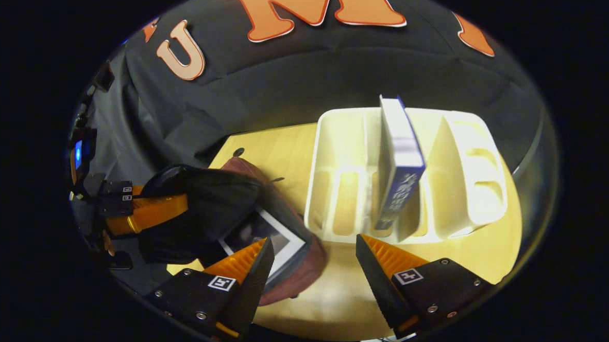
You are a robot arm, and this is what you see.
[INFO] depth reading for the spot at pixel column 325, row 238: 12 inches.
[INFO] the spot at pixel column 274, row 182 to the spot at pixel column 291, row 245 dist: 9 inches.
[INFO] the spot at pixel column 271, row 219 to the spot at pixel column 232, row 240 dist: 5 inches.
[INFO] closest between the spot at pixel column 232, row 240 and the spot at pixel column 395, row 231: The spot at pixel column 395, row 231.
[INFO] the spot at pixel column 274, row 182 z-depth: 19 inches.
